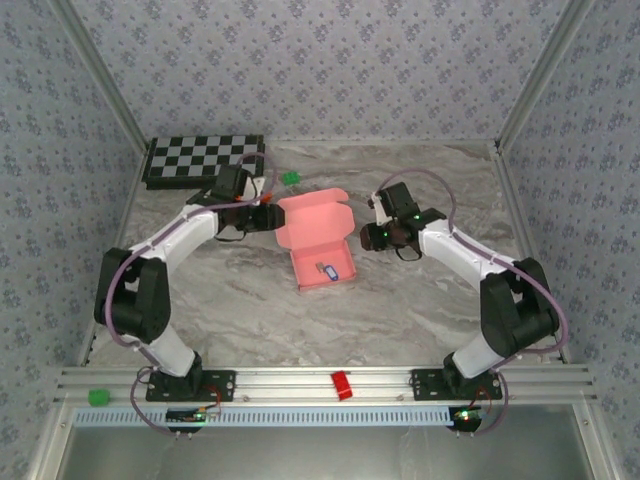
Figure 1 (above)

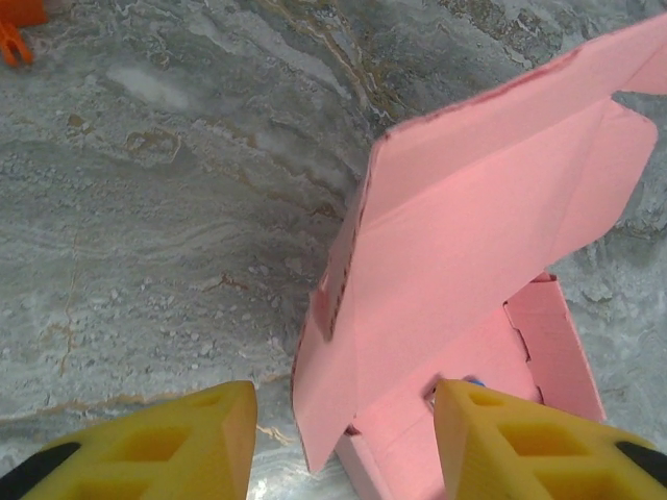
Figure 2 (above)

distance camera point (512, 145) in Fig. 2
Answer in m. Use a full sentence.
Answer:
The camera is separated from point (512, 145) in Fig. 2 by 0.135 m.
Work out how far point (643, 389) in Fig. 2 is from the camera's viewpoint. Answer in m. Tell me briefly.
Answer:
The depth at point (643, 389) in Fig. 2 is 0.349 m.
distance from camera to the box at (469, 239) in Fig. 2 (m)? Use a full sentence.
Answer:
Judging by eye, the box at (469, 239) in Fig. 2 is 0.154 m from the camera.
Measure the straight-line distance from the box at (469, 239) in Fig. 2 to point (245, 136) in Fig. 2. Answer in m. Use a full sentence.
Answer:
The box at (469, 239) in Fig. 2 and point (245, 136) in Fig. 2 sit about 0.117 m from each other.
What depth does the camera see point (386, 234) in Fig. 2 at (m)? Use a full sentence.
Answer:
In camera coordinates, point (386, 234) in Fig. 2 has a depth of 0.118 m.
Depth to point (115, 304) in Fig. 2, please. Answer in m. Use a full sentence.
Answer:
Point (115, 304) in Fig. 2 lies at roughly 0.171 m from the camera.
